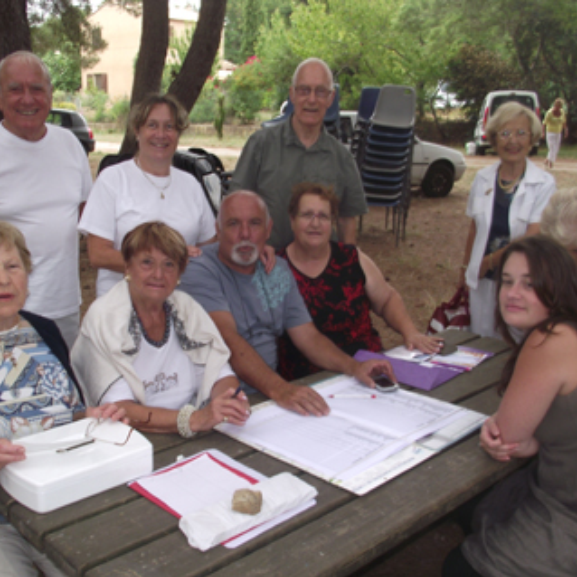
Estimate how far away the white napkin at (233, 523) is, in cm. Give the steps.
Edge pixels: (188, 542), (311, 485)
True span ≈ 30.7 cm
Span in pixels = √((311 − 188)² + (542 − 485)²) = 136 px
Focal length ≈ 670 px
Distance = focal length × true span ÷ span in pixels = 670 × 30.7 ÷ 136 = 151.2 cm
